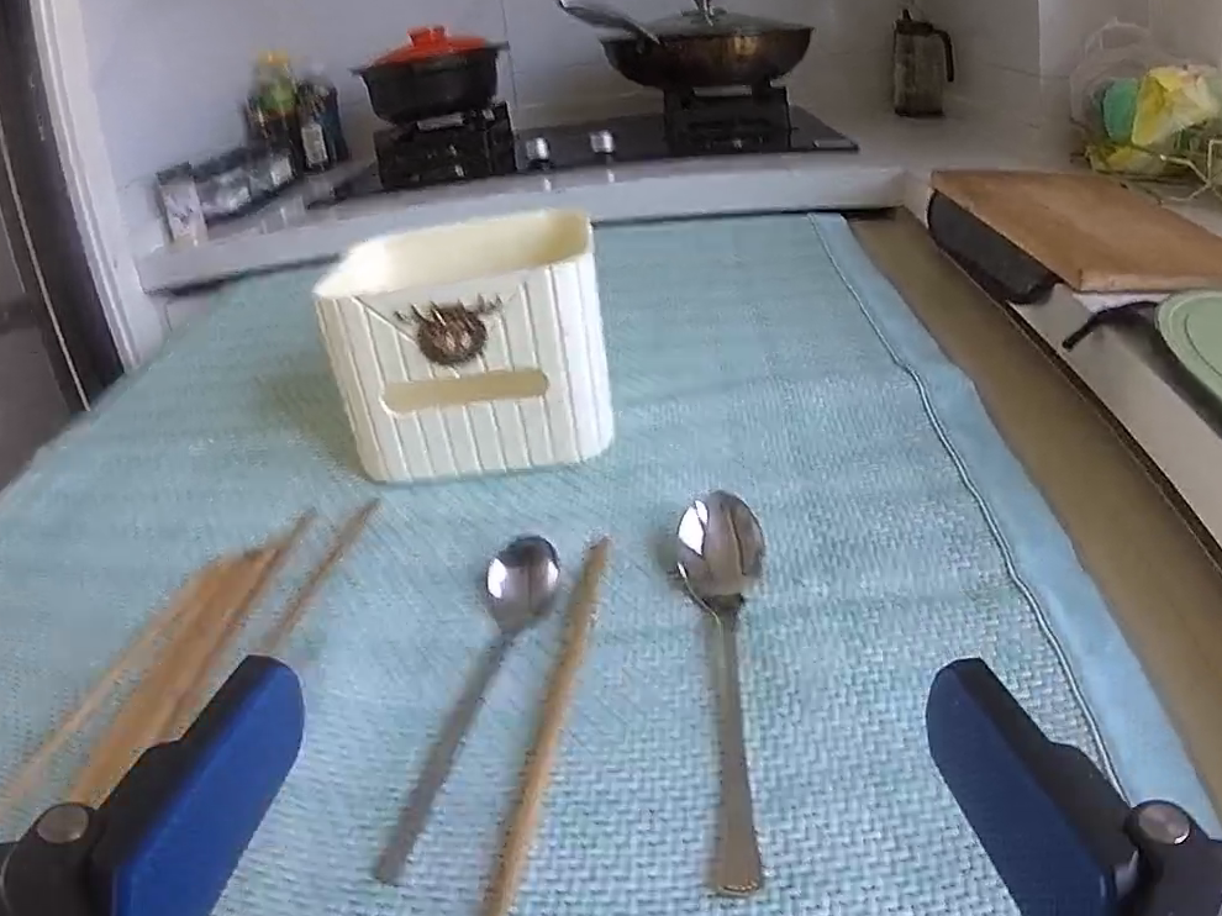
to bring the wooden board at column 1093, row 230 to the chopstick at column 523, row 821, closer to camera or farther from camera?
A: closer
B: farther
A
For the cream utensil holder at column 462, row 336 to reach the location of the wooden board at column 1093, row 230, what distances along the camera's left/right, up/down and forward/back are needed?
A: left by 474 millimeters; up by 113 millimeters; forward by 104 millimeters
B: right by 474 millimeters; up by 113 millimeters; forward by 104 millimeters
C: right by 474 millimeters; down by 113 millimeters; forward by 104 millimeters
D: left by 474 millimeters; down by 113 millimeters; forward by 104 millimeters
B
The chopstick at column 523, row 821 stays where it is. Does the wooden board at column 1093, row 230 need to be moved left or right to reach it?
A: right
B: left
B
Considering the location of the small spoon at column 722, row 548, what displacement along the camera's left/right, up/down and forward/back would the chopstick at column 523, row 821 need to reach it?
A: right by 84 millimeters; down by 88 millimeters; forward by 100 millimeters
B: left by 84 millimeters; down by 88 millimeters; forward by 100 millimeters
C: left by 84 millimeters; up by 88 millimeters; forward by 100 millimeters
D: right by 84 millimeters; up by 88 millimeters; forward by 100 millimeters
D
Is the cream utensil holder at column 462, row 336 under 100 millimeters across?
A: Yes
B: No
B
